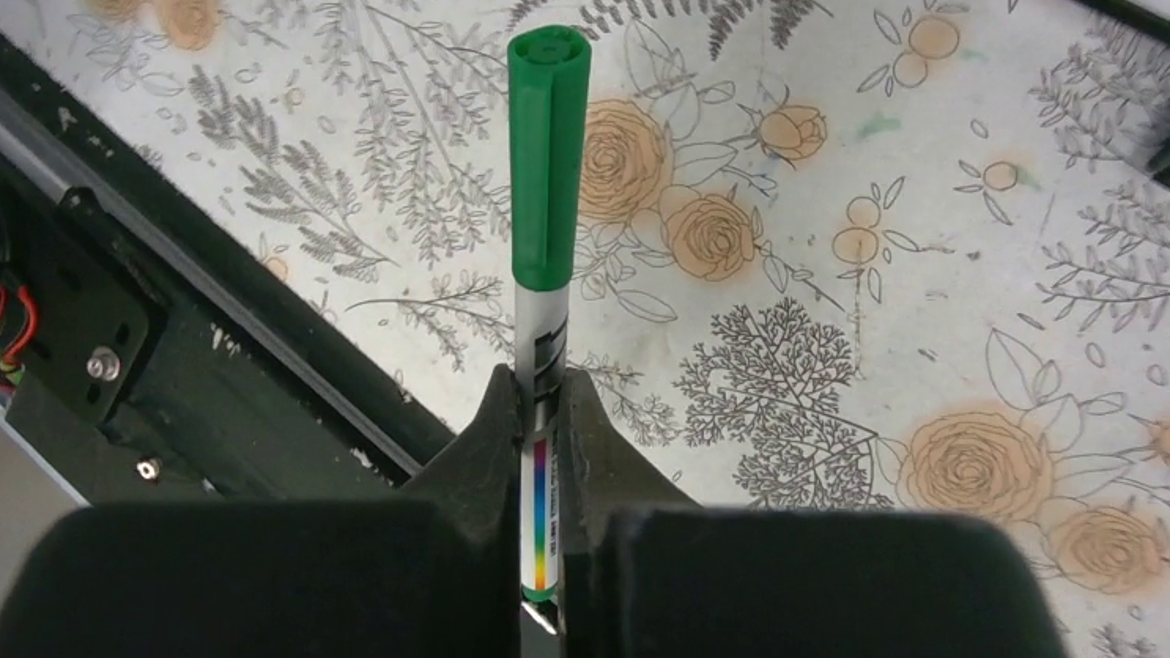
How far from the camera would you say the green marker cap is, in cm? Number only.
9.8
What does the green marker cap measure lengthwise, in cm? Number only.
4.2
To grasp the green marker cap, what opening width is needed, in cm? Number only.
1.1
